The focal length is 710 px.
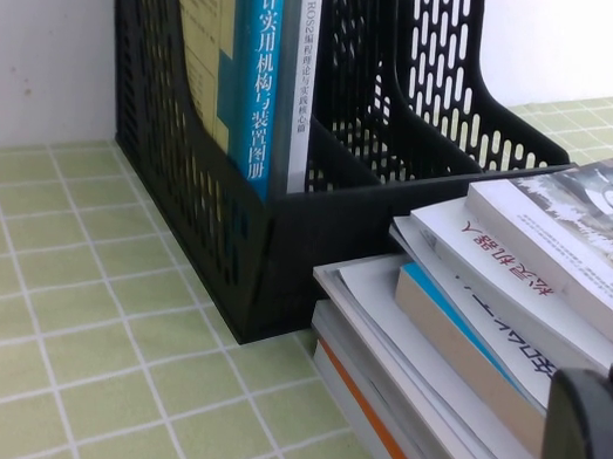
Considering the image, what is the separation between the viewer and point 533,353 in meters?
0.36

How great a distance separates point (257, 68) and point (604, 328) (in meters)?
0.22

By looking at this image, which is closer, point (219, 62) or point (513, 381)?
point (513, 381)

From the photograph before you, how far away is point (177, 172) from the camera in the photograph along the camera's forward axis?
1.674 ft

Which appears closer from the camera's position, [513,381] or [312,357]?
[513,381]

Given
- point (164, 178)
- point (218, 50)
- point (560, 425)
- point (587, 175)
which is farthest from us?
point (164, 178)

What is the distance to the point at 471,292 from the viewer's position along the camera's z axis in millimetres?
391

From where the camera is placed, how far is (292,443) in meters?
0.40

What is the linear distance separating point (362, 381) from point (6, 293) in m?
0.23

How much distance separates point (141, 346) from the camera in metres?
0.43

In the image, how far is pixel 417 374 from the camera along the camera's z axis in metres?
0.37

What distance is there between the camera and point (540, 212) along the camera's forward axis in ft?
1.36

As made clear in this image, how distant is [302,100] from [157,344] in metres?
0.17

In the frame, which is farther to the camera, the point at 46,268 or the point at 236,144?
the point at 46,268

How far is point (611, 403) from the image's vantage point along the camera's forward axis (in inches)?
3.73

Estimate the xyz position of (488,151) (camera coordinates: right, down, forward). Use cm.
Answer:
(15.0, -6.5, 58.8)

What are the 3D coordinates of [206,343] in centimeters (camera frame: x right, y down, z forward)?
(-6.2, 7.1, 44.7)

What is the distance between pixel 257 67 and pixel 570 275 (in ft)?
0.65

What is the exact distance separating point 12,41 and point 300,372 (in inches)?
12.99

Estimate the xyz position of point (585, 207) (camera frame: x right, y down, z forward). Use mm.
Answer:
(168, -13, 428)

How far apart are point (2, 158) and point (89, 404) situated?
0.27 m

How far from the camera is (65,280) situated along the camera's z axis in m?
0.47

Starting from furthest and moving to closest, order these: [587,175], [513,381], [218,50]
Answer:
[587,175] → [218,50] → [513,381]
